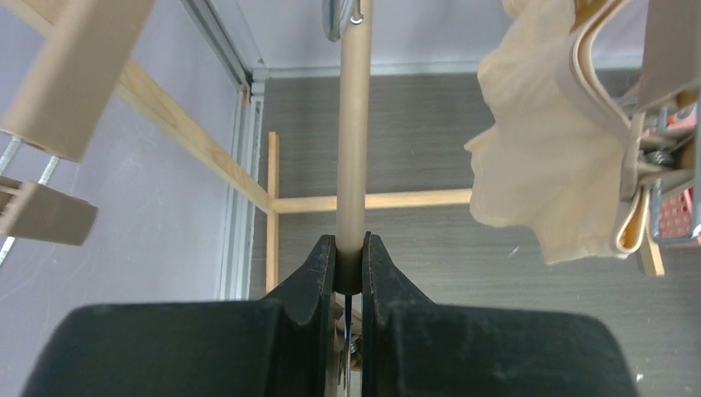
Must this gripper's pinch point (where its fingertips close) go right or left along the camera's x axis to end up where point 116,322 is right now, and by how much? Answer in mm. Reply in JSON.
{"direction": "left", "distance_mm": 19}

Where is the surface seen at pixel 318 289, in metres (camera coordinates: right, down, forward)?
(-0.008, 0.022, 0.087)

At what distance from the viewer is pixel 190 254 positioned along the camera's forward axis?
0.531 m

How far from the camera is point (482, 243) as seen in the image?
1.895 feet

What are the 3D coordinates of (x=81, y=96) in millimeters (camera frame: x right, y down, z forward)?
(-105, -41, 138)

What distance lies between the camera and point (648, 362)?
0.518 metres

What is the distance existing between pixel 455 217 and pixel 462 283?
0.106 metres

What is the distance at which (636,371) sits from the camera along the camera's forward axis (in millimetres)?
516

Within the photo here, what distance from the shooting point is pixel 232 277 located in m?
0.613

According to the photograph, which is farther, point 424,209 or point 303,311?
point 424,209

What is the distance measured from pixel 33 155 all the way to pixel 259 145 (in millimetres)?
387

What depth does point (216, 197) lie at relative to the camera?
62.1cm

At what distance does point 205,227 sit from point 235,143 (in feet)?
0.584

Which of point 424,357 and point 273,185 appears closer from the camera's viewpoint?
point 424,357

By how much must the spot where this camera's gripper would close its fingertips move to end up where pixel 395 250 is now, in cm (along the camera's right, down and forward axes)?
(7.6, 6.3, 43.4)

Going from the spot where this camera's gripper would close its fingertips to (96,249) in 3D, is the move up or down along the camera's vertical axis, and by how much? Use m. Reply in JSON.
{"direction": "down", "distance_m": 0.030}

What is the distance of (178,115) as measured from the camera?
29.3 centimetres

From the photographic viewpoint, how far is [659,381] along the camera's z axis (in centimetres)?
51.1

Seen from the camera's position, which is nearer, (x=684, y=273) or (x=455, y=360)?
(x=455, y=360)

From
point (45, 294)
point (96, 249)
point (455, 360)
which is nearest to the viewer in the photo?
point (455, 360)

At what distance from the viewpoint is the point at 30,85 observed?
123mm

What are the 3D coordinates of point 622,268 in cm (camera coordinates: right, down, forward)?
(42.6, 10.6, 55.4)

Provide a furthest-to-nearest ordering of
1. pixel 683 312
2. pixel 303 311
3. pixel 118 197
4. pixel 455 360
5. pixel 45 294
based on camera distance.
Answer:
pixel 683 312 > pixel 118 197 > pixel 45 294 > pixel 303 311 > pixel 455 360

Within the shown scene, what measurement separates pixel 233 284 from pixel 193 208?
0.151 m

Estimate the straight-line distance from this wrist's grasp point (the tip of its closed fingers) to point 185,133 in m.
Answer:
0.223

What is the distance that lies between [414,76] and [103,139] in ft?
1.670

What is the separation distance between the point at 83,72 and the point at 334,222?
0.476m
